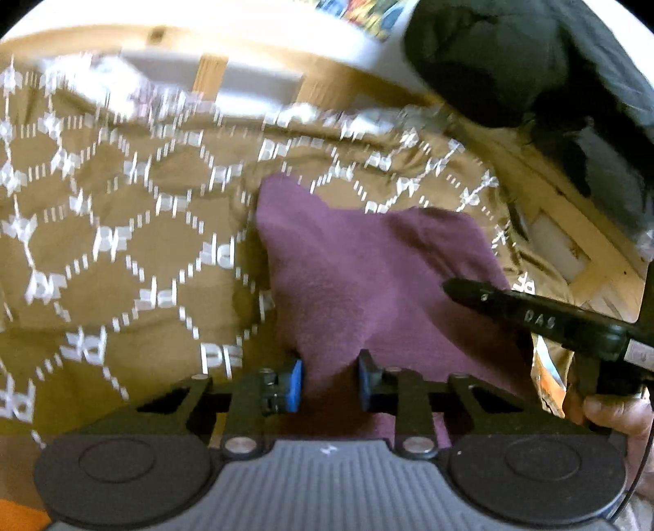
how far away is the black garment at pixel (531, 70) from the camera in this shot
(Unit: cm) 27
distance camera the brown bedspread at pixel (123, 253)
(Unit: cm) 19
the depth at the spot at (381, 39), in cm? 48
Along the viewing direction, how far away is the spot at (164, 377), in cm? 16
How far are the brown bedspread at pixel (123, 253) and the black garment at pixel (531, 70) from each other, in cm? 52
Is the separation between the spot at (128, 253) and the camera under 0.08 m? No.
